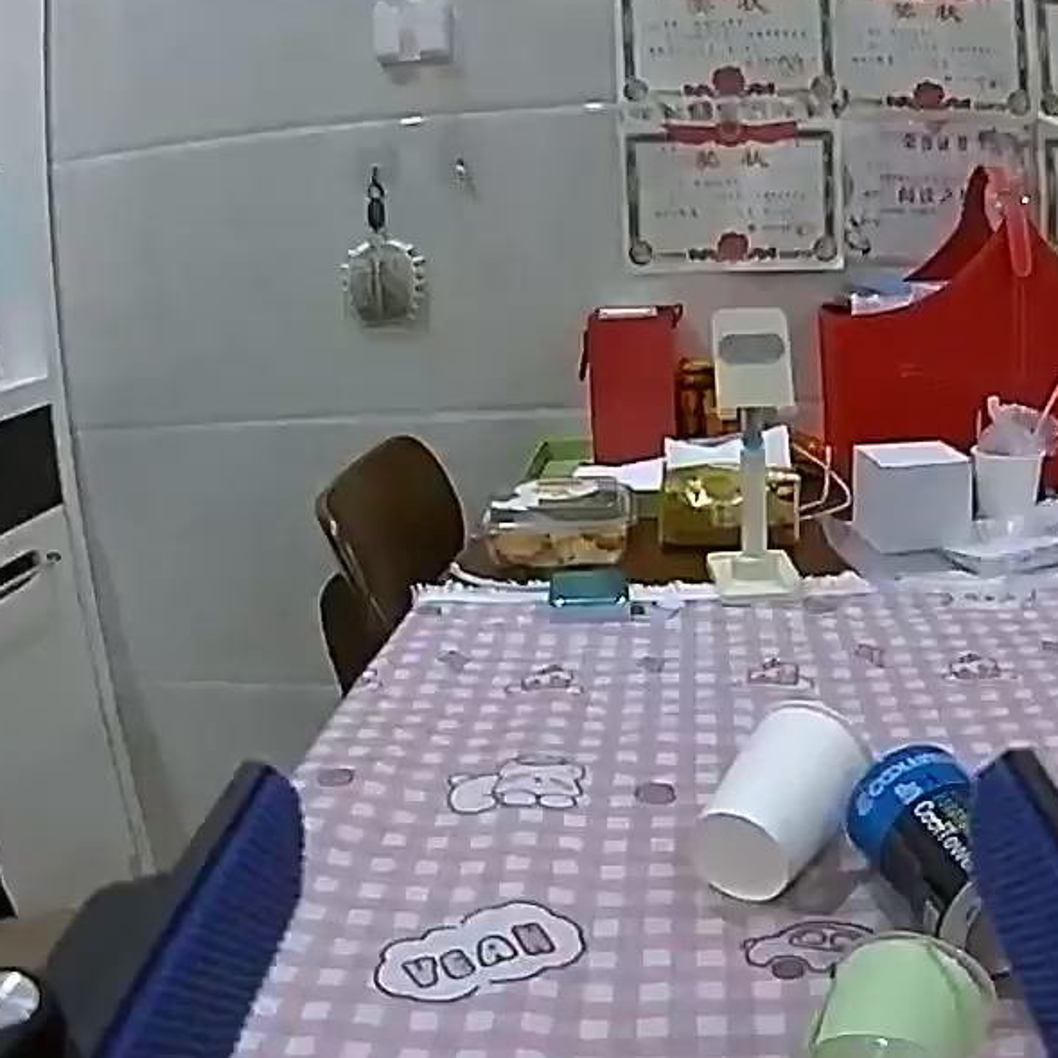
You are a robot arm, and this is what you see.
1. Between the small green cup seen at (893,1021) and the image centre, which has the smaller pixel x-coordinate, the object or the centre?
The centre.
2. In a left-to-right mirrored copy of this picture, which half holds the small green cup seen at (893,1021): left or right?
Left.
3. To centre the white paper cup seen at (776,796) by trimming the frame, which side should I trim, right or left?
Left.
